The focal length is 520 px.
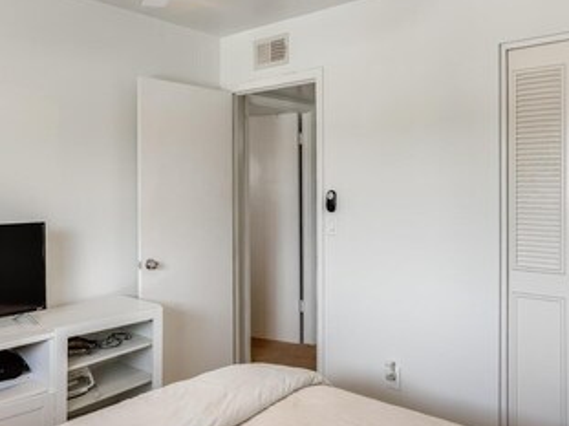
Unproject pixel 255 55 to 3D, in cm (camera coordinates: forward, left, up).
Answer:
(339, 20, 105)

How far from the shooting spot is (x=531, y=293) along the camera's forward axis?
2391 millimetres

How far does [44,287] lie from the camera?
2.46 metres

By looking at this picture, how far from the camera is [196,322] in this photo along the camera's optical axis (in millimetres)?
3252

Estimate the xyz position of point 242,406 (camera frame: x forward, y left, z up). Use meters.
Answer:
(1.72, 0.14, -0.63)

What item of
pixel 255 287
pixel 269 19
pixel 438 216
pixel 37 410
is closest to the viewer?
pixel 37 410

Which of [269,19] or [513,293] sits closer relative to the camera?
[513,293]

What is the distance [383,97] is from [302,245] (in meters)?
1.89

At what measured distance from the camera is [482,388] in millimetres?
2523

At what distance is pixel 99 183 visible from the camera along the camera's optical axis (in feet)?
9.58

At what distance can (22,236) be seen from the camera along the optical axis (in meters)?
2.42

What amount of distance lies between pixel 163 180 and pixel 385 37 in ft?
4.93

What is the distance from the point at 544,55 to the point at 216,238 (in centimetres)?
211

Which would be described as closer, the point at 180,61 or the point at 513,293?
the point at 513,293

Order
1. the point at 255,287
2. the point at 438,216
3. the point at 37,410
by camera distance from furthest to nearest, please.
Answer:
1. the point at 255,287
2. the point at 438,216
3. the point at 37,410

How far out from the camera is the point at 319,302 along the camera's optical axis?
10.3 ft

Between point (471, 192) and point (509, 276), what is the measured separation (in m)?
0.43

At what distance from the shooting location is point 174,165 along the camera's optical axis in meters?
3.12

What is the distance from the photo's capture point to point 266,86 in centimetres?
338

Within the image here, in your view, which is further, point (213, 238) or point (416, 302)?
point (213, 238)

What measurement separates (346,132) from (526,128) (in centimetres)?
96

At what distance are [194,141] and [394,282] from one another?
147 centimetres

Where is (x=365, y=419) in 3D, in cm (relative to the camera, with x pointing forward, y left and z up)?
(171, -26, -66)
